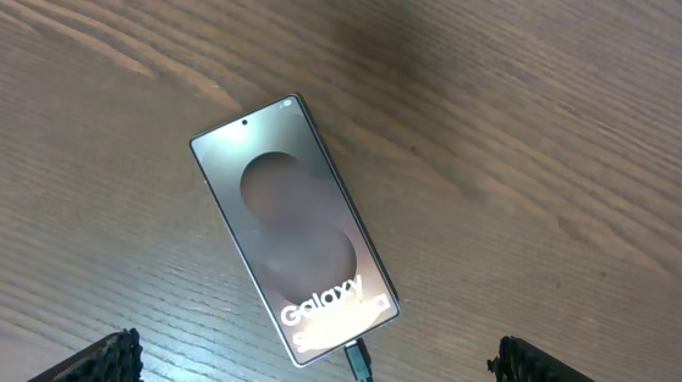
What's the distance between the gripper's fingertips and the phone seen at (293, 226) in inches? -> 6.6in
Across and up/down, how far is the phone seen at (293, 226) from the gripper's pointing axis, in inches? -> 0.8in to the left and 1.8in down
